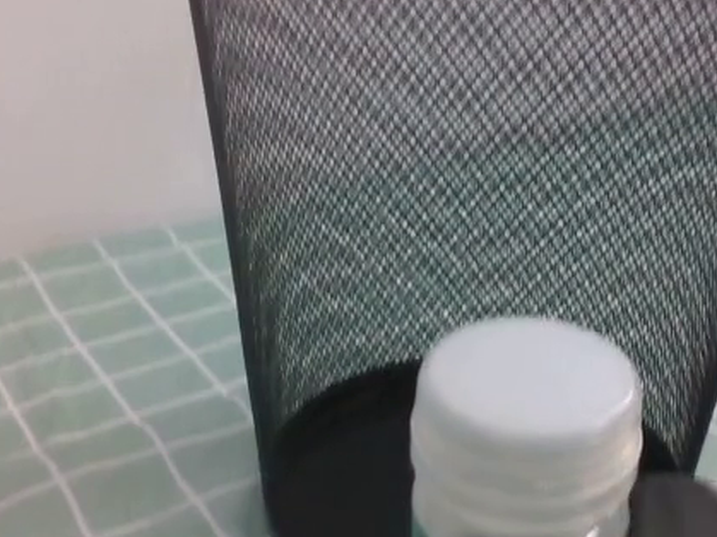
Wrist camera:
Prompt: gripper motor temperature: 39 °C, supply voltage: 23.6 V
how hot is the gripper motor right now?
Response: the gripper motor is at 39 °c.

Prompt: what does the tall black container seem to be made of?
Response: it seems to be made of black metal mesh.

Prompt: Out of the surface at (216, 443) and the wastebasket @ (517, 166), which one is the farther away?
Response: the surface at (216, 443)

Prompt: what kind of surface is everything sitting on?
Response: a pale green surface with a white grid

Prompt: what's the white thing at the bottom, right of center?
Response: it looks like the white cap of a bottle.

